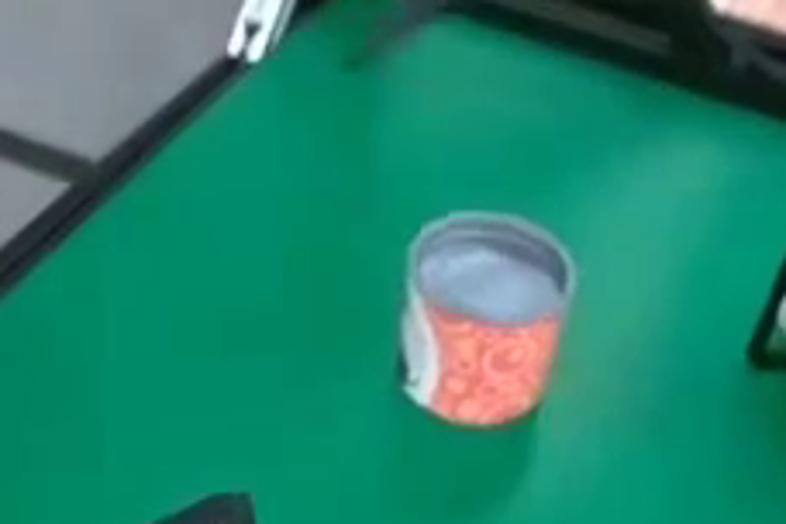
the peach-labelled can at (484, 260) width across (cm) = 5.8
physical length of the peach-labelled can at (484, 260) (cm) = 8.3
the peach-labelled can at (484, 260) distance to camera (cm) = 44.1
